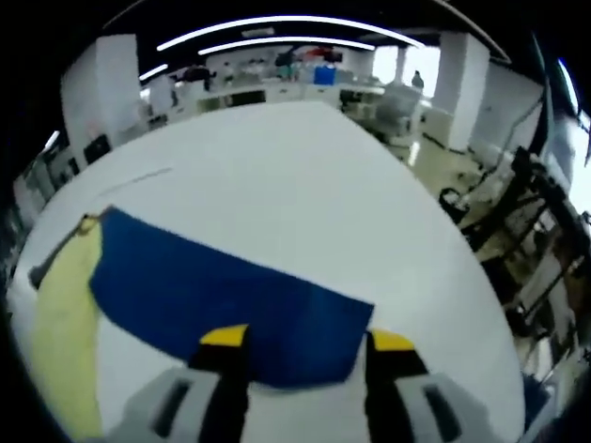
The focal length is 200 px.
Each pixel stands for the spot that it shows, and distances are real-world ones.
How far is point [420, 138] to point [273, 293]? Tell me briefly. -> Approximately 3699 mm.
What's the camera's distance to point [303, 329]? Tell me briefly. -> It's roughly 119 mm from the lens.
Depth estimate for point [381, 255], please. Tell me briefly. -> About 166 mm from the camera.
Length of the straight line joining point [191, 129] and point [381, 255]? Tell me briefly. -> Looks like 573 mm.
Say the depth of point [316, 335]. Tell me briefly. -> Roughly 116 mm.
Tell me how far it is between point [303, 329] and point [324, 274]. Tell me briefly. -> It comes to 51 mm.
